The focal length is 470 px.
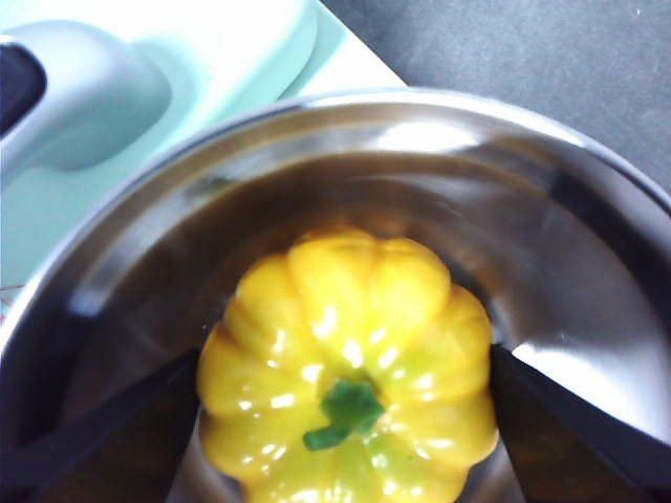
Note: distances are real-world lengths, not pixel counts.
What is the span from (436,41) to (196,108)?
14.5cm

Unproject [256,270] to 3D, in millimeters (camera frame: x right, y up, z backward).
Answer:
(-20, -5, -110)

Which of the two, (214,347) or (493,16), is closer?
(214,347)

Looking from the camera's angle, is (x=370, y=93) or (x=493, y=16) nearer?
(x=370, y=93)

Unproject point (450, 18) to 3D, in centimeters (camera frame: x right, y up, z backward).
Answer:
(5.3, 11.5, -23.5)

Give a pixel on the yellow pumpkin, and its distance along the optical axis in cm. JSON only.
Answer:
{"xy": [345, 325], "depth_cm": 10.0}

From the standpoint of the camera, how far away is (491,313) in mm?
152

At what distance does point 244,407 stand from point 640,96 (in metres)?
0.24

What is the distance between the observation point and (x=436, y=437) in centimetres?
10.0

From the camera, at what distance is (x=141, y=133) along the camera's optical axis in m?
0.14

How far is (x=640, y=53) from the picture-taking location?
0.24 meters

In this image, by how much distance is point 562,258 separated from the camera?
0.388 ft

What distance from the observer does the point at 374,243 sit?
0.12m

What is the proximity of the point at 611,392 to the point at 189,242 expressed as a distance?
0.360 feet

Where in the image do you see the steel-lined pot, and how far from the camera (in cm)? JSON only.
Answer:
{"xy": [315, 157], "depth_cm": 10.0}

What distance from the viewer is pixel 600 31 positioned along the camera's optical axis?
237 mm

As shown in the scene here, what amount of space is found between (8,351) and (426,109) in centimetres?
8.7

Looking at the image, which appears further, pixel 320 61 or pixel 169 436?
pixel 320 61

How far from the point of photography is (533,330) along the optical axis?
140mm
